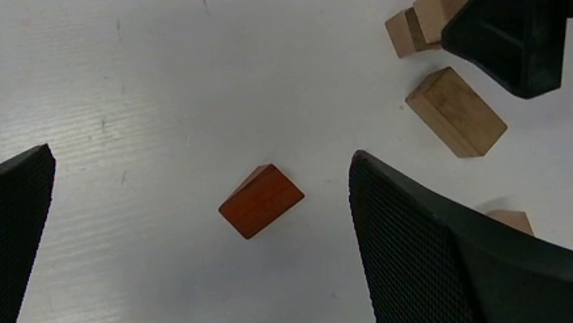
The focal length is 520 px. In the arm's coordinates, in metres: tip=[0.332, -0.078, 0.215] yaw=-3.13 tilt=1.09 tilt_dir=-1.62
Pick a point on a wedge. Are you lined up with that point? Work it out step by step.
Wedge: at (262, 201)
Going straight down, the gripper lands at: (177, 182)
Gap right in the picture ≈ 0.055 m
Gap up in the picture ≈ -0.013 m
Picture right, in the arm's axes = (cos(yaw), sin(yaw)) = (cos(-3.13), sin(-3.13)) = (-1.000, -0.012)
Picture up, in the arm's axes = (-sin(yaw), cos(yaw)) = (0.012, -1.000)
Move = gap right · picture right + gap up · picture up = 0.055 · (-1.000, -0.012) + (-0.013) · (0.012, -1.000) = (-0.055, 0.012) m
Goal = tip + move = (0.332, -0.078) + (-0.055, 0.012) = (0.277, -0.066) m
Distance to move = √((-0.055)² + 0.012²) = 0.056 m
Lined up (within 0.02 m)? 0.056 ≥ 0.02, so no
